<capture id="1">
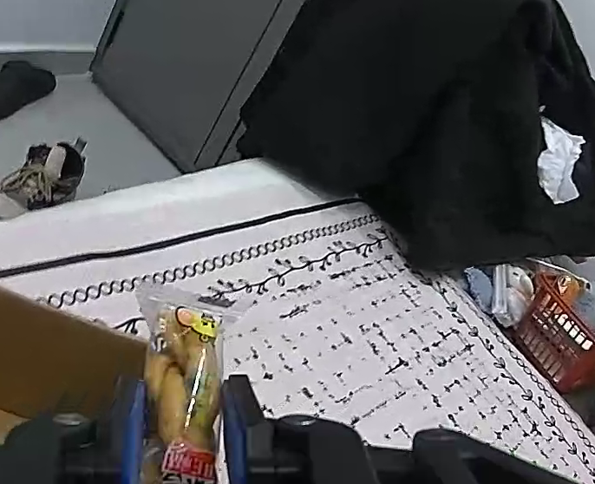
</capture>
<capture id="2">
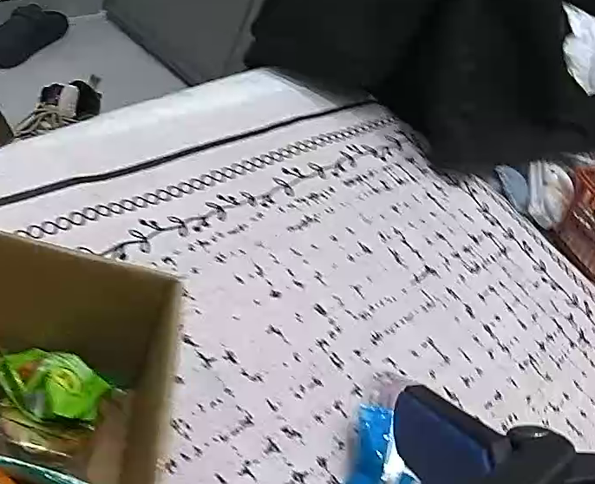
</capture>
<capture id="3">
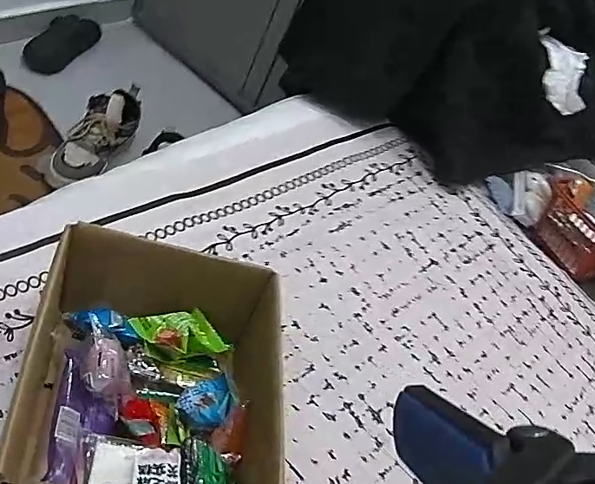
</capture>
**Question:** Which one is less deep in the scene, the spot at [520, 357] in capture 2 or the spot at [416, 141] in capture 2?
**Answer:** Of the two, the spot at [520, 357] in capture 2 and the spot at [416, 141] in capture 2, the one nearest the camera is the spot at [520, 357] in capture 2.

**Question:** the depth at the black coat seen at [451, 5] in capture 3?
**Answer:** The z-distance from the camera to the black coat seen at [451, 5] in capture 3 is 0.704 meters.

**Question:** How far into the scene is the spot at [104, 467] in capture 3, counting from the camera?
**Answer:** The distance between the camera and the spot at [104, 467] in capture 3 comes out to 0.360 meters.

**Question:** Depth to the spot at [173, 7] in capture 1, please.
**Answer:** The spot at [173, 7] in capture 1 lies at roughly 1.492 meters from the camera.

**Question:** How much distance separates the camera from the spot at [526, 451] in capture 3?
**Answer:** Looking through the camera, the spot at [526, 451] in capture 3 is about 0.094 meters away.

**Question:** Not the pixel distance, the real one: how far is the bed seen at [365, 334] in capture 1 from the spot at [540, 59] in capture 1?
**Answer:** The distance separating the bed seen at [365, 334] in capture 1 and the spot at [540, 59] in capture 1 is roughly 0.394 meters.

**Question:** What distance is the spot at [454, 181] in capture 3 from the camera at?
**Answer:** The distance from the camera to the spot at [454, 181] in capture 3 is 0.797 meters.

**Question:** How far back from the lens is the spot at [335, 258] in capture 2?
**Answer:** The distance between the lens and the spot at [335, 258] in capture 2 is 0.492 meters.

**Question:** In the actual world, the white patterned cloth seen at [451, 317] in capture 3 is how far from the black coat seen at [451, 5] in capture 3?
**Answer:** The distance from the white patterned cloth seen at [451, 317] in capture 3 to the black coat seen at [451, 5] in capture 3 is 0.354 meters.

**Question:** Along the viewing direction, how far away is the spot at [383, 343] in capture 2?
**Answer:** The spot at [383, 343] in capture 2 lies at roughly 0.449 meters from the camera.

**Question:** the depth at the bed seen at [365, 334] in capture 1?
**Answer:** The scene depth at the bed seen at [365, 334] in capture 1 is 0.574 meters.

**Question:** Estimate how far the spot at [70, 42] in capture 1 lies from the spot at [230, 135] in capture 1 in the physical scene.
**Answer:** distance from the spot at [230, 135] in capture 1 to the spot at [70, 42] in capture 1 is roughly 0.538 meters

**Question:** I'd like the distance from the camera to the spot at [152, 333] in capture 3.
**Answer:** The scene depth at the spot at [152, 333] in capture 3 is 0.446 meters.

